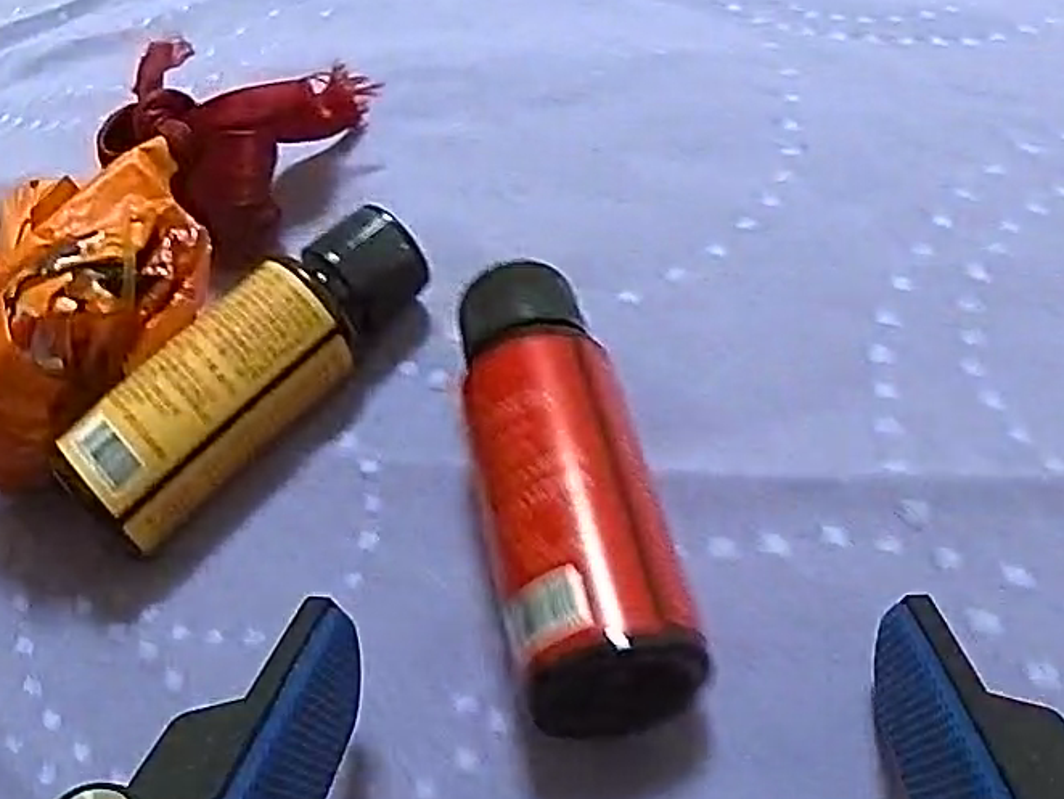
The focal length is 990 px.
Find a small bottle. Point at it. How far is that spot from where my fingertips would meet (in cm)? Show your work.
Where the fingertips would meet: pixel (629, 643), depth ≈ 12.9 cm
Small bottle: pixel (585, 561), depth ≈ 11.5 cm
Ahead = object depth − fingertip depth = 11.5 − 12.9 = -1.4 cm
Right of the fingertips ≈ -0.5 cm
Down from the fingertips ≈ -1.4 cm
Total distance = √(ahead² + right² + down²) = √((-1.4)² + (-0.5)² + (-1.4)²) = 2.0 cm
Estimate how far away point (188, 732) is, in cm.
8.7
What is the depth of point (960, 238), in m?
0.17
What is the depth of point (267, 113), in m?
0.19
